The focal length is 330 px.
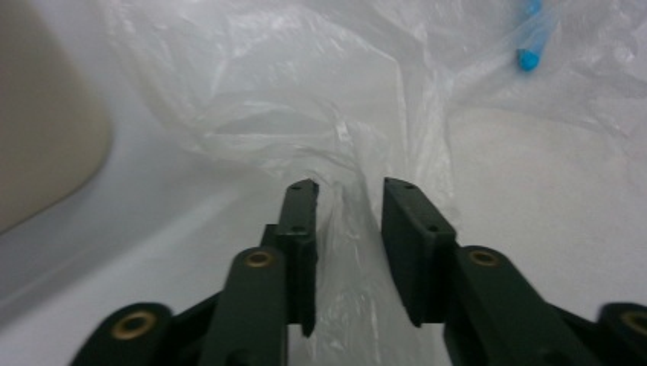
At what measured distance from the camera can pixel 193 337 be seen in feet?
0.206

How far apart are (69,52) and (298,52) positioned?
0.108m

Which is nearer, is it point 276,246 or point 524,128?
point 276,246

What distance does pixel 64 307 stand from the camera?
0.364 ft

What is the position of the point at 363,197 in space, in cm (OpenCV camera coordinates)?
(1.5, 0.5, 11.5)

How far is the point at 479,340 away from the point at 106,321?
0.219 ft

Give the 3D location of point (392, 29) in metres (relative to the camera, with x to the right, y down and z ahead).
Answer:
(0.038, -0.081, 0.175)

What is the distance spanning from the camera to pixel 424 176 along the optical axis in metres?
0.141

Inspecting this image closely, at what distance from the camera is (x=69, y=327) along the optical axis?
109 millimetres

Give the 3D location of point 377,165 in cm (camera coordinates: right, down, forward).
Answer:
(2.2, -0.7, 12.8)

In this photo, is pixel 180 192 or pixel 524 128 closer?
pixel 180 192

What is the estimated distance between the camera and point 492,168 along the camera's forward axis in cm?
14.4

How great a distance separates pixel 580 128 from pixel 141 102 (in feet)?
0.671

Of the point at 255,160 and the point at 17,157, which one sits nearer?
the point at 17,157

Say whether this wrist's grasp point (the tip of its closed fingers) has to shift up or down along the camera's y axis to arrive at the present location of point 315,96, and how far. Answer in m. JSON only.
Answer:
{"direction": "up", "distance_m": 0.046}

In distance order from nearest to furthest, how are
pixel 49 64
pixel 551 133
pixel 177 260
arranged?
pixel 49 64, pixel 177 260, pixel 551 133

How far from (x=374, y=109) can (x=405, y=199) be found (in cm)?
7.5

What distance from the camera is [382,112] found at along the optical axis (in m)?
0.153

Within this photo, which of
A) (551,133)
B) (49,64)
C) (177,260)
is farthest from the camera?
(551,133)

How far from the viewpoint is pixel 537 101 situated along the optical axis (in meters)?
0.162

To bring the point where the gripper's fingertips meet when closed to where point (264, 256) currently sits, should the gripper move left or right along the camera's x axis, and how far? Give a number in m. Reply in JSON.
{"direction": "left", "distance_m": 0.023}

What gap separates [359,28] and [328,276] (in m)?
0.135

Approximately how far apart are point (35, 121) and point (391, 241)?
0.110m

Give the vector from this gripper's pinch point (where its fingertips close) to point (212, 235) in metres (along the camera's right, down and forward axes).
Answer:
(-0.052, 0.013, 0.012)

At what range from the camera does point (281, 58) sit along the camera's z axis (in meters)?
0.162

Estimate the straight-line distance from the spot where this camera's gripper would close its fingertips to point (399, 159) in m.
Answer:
0.038

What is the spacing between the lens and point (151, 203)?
5.03 inches
